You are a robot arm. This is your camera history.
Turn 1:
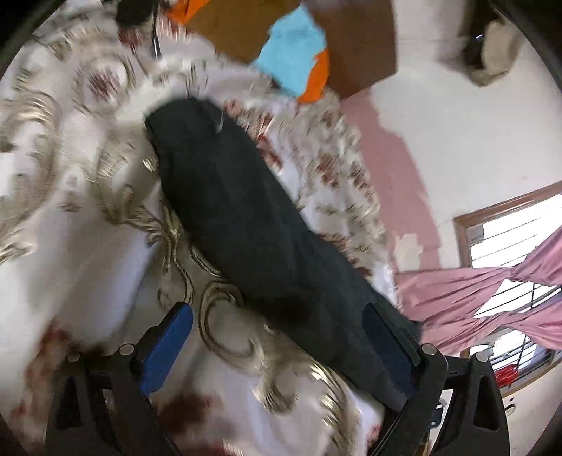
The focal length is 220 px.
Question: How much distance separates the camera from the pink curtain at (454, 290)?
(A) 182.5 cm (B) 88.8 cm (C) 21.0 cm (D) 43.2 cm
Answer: B

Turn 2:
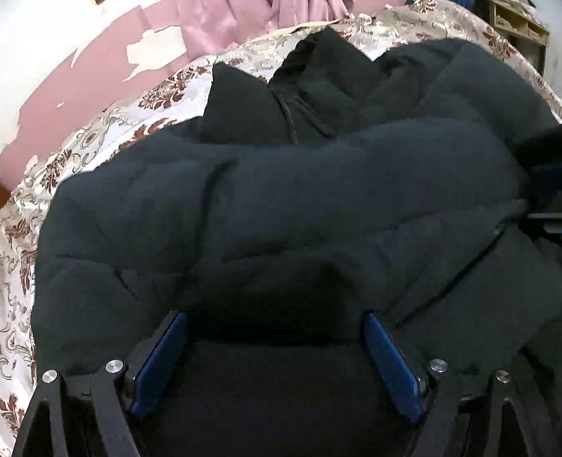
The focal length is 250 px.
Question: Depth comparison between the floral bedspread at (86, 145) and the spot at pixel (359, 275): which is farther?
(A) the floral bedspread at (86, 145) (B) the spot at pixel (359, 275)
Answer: A

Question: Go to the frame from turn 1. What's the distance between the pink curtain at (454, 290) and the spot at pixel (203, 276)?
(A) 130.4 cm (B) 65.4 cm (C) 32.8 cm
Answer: A

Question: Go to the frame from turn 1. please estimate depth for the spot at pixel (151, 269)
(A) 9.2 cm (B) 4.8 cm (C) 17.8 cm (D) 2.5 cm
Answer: A

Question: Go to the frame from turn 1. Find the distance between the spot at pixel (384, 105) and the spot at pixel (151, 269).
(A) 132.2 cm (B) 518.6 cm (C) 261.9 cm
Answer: A

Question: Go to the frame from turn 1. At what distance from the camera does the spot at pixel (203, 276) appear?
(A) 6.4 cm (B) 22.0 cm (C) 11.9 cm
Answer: C

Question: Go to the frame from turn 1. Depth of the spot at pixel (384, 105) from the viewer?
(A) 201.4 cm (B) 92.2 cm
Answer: B

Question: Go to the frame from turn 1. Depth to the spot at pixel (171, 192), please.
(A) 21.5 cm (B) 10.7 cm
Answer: B

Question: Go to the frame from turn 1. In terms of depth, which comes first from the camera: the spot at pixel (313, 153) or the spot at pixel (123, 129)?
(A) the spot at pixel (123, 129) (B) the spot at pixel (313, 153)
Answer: A

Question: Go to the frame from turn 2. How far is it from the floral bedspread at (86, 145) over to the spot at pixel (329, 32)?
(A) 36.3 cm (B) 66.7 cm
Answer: B

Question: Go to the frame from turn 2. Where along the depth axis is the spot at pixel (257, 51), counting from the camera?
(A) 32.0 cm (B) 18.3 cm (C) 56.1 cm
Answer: C

